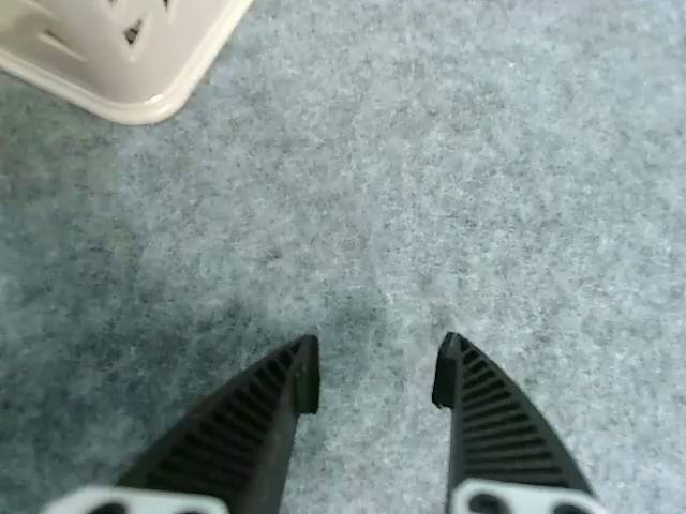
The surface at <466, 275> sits 15.8 centimetres from the camera.
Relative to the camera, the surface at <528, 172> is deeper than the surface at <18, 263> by 3.2 centimetres.
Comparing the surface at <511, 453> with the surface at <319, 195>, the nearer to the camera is the surface at <511, 453>.
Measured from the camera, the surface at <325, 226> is 15.6 centimetres away.
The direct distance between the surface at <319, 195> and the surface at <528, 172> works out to 7.5 centimetres.
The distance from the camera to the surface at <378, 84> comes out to 17.3 centimetres.
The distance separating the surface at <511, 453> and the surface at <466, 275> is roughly 7.8 centimetres.
